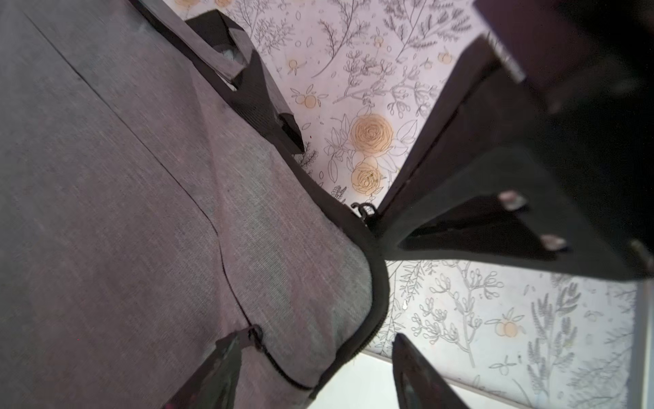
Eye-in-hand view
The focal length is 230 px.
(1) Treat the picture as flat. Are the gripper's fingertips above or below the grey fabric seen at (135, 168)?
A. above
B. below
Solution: B.
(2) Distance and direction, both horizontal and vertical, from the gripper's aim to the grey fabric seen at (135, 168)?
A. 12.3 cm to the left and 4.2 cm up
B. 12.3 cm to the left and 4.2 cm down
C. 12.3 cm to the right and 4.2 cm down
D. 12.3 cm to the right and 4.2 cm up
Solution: A.
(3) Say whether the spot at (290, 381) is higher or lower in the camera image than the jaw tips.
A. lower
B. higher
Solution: A.
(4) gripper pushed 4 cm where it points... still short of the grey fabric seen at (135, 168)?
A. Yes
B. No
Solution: A.
